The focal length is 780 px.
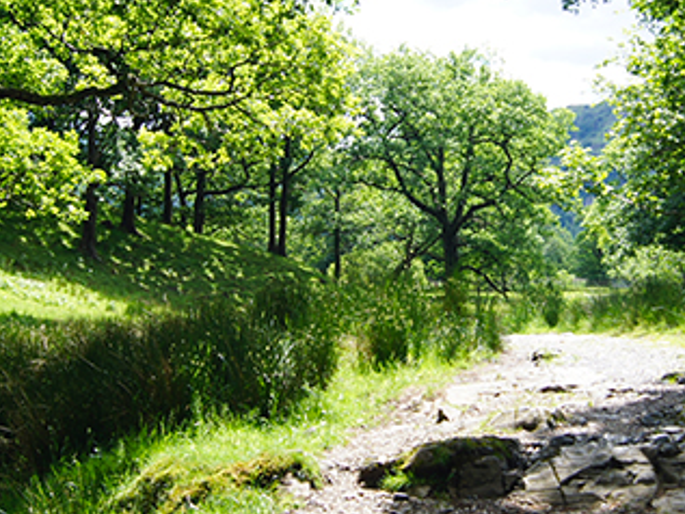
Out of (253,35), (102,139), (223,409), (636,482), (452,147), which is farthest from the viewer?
(452,147)

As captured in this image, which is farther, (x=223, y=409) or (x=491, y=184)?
(x=491, y=184)

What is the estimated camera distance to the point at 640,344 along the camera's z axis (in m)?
11.0

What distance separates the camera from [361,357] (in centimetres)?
908

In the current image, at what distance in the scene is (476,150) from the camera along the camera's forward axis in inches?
1393

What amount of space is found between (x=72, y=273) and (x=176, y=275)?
13.2 ft

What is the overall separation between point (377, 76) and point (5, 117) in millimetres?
24515

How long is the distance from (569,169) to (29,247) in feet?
55.2

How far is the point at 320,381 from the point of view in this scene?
7996mm

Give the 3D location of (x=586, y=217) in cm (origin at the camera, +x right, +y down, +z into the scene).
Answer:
(624, -102, 1931)

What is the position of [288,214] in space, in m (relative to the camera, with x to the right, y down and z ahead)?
(-2.83, -2.41, 43.69)

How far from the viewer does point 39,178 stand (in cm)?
1349

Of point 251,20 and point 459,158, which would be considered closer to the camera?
point 251,20

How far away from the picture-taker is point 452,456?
5340 millimetres

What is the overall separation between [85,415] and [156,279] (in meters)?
19.9

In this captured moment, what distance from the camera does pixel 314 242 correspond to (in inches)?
1881

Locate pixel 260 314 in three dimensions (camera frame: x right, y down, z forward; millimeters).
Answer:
(-940, 661, 9568)

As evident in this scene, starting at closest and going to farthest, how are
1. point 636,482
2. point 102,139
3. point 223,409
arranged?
point 636,482, point 223,409, point 102,139

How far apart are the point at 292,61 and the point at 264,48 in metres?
0.81

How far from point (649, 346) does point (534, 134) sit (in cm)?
2534

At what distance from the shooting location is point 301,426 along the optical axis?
6.97 meters

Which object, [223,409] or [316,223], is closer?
[223,409]

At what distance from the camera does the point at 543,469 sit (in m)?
5.05
